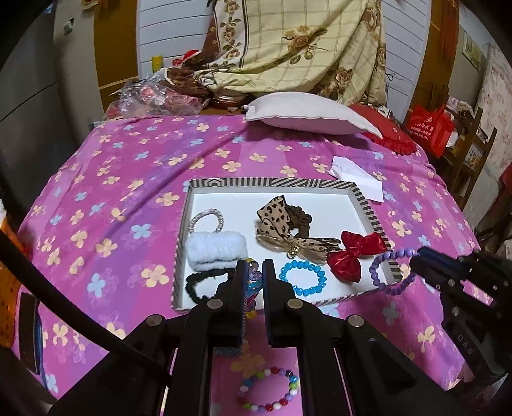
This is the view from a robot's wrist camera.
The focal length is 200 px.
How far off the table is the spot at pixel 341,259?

It's 1.7 centimetres up.

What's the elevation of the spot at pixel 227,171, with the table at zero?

Its height is 0.0 centimetres.

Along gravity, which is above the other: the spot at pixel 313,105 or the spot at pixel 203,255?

It's the spot at pixel 313,105.

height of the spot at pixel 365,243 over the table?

It's 2.8 centimetres up.

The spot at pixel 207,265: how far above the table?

It's 2.7 centimetres up.

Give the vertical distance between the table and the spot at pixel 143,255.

Its height is 0.0 centimetres.

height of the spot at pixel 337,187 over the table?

Its height is 2.3 centimetres.

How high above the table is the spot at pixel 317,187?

Its height is 2.0 centimetres.

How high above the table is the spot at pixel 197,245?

It's 4.4 centimetres up.

